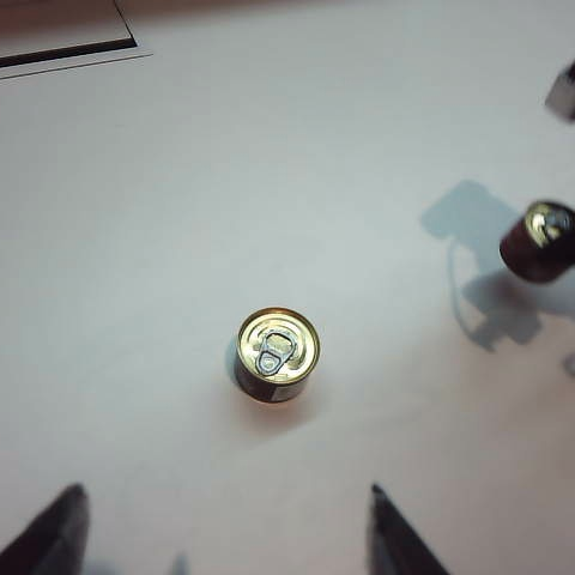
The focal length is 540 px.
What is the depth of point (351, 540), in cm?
32.6
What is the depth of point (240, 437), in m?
0.349
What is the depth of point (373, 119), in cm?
52.9
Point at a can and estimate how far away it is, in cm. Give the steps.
Position in the image: (277, 342)
Endpoints: (238, 352), (318, 358)
Apparent size = sqrt((318 - 238)^2 + (358 - 352)^2) = 80 px
Actual size: about 4.9 cm
Distance = focal length * actual size / apparent size = 540 * 4.9 / 80 = 33.1 cm
